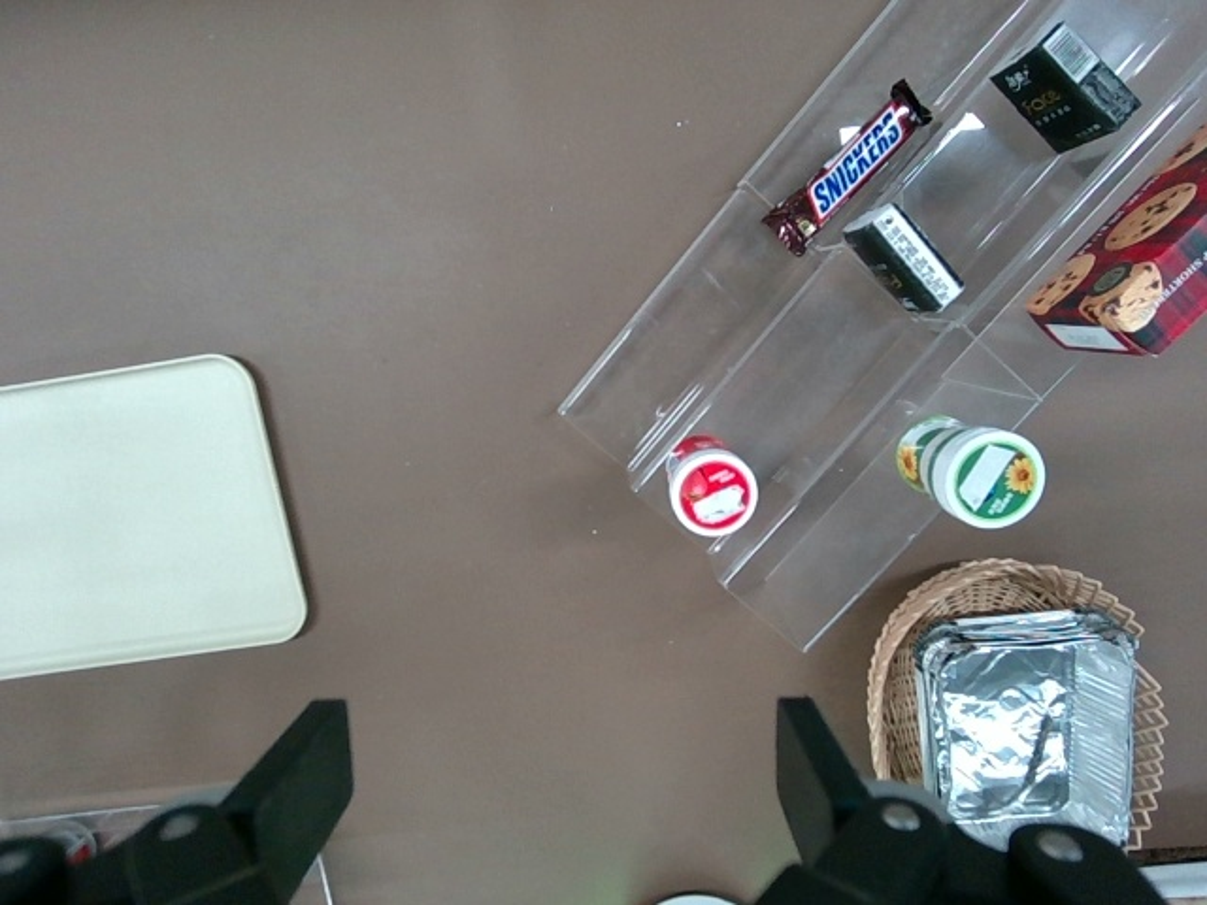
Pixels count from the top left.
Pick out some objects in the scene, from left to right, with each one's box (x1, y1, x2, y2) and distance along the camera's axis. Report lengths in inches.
- clear plastic tray: [560, 0, 1207, 649], 23.9 in
- chocolate bar: [762, 79, 932, 256], 19.9 in
- small black box: [845, 204, 964, 313], 17.0 in
- round wicker basket: [868, 560, 1167, 850], 24.7 in
- white green jar: [896, 417, 1045, 530], 15.4 in

